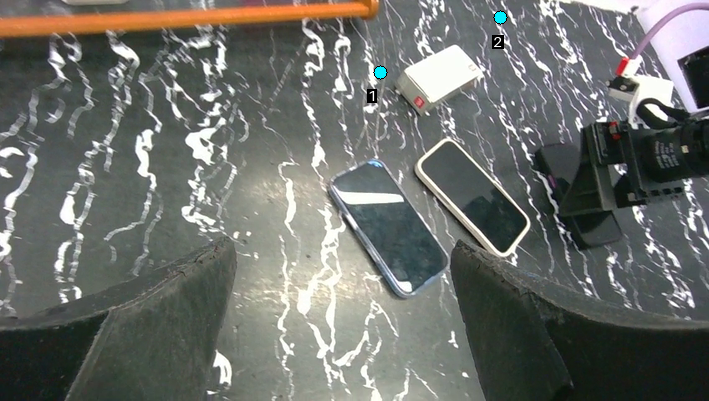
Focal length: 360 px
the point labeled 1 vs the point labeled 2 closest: The point labeled 1
